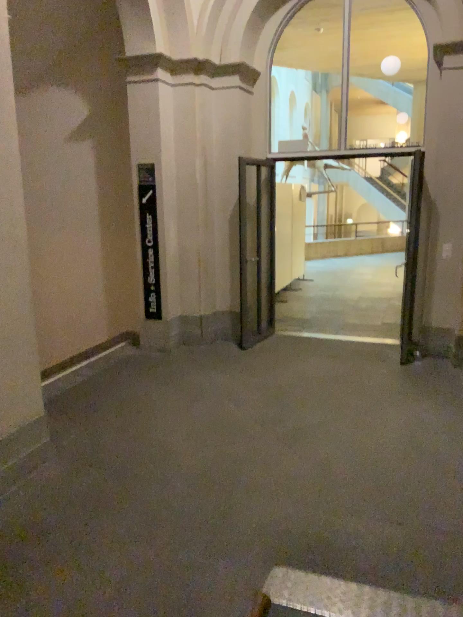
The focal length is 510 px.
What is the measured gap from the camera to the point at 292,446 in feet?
11.9

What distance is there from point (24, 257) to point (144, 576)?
193 cm

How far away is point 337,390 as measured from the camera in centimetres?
463

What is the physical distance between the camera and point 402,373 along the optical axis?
197 inches

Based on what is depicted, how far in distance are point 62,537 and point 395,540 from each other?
1.73m

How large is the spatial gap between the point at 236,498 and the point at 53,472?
121 cm

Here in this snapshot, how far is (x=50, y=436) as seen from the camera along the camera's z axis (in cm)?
377

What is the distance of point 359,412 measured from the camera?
4.17m

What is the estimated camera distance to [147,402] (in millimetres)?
4418

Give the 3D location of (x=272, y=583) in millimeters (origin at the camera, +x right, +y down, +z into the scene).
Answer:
(181, 1251, 2328)

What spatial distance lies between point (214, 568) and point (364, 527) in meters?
0.84

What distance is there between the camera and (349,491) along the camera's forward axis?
3.07m

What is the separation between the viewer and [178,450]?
3.57 m

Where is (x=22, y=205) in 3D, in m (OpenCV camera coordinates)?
(-1.29, -0.62, 3.14)

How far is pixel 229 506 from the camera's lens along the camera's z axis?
294cm

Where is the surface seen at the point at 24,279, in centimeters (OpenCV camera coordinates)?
(-128, -17, 315)

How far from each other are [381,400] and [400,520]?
66.0 inches

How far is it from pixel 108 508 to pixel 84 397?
5.70ft
